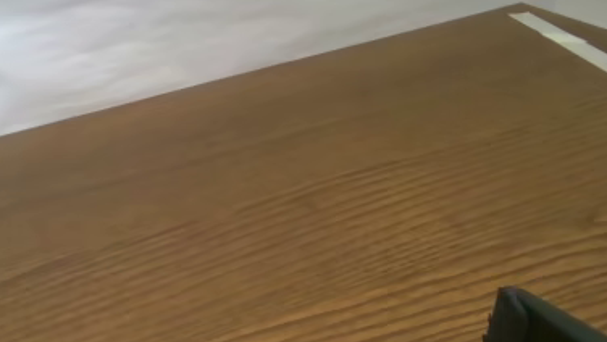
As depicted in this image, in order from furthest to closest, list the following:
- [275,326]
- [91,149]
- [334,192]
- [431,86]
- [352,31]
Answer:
1. [352,31]
2. [431,86]
3. [91,149]
4. [334,192]
5. [275,326]

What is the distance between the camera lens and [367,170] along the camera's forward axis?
457mm

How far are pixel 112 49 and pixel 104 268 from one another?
0.30 meters

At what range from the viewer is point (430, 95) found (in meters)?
0.56

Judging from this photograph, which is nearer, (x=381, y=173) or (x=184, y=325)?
(x=184, y=325)

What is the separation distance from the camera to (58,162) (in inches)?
20.17

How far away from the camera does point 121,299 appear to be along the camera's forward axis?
349 mm

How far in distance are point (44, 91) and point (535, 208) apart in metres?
0.50

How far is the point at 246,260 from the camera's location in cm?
37.4

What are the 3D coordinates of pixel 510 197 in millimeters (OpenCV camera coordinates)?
(150, 19, 413)

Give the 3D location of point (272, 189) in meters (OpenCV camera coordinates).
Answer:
(-0.027, 0.015, 0.442)

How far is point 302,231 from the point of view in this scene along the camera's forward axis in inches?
15.62

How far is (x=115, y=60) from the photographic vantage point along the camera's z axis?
1.915ft

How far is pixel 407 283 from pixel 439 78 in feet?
1.00

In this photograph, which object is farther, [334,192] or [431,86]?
[431,86]

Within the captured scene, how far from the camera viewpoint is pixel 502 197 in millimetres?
414

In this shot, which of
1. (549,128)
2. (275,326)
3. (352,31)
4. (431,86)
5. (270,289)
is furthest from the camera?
(352,31)

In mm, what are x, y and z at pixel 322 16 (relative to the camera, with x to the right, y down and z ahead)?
(21, -189, 650)

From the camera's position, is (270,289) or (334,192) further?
(334,192)

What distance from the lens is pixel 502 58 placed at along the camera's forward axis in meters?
0.62

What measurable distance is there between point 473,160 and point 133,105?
0.38 m

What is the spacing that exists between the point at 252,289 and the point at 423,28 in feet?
1.61

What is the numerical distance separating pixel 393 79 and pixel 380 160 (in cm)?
16.1
